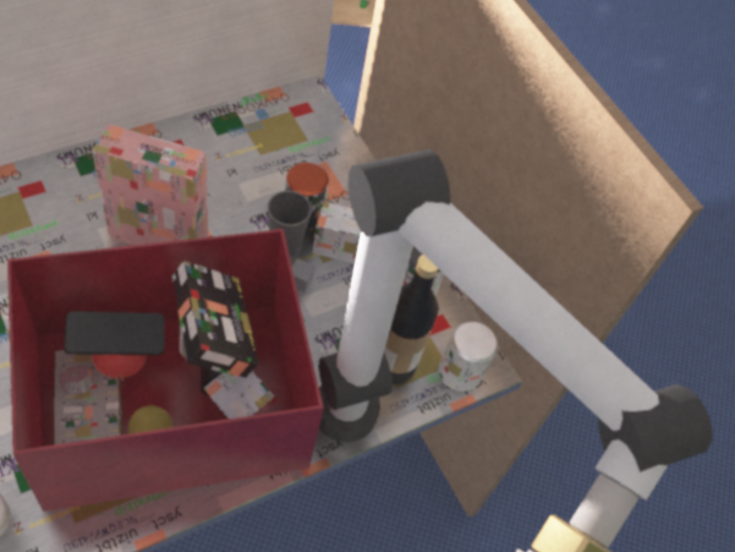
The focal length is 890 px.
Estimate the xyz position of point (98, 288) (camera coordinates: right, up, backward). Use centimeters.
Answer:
(-41.4, -1.9, -134.7)

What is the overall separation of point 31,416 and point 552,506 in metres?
1.462

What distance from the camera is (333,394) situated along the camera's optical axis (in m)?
1.287

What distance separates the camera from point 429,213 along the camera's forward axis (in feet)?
3.123

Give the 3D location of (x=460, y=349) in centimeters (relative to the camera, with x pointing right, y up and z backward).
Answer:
(14.5, -11.5, -139.2)

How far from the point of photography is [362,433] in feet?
4.531

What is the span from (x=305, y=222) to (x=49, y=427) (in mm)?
526

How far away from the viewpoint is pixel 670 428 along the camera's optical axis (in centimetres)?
95.0

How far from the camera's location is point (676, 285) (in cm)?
273.4

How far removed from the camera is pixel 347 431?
1.370 m

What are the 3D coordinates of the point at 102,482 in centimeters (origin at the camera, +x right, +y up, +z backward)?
(-37.4, -29.2, -122.8)

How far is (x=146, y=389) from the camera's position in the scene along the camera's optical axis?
1395 millimetres

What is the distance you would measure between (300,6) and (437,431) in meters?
1.102

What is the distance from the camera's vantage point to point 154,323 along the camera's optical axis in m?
1.322

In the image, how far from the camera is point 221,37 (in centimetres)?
162.3
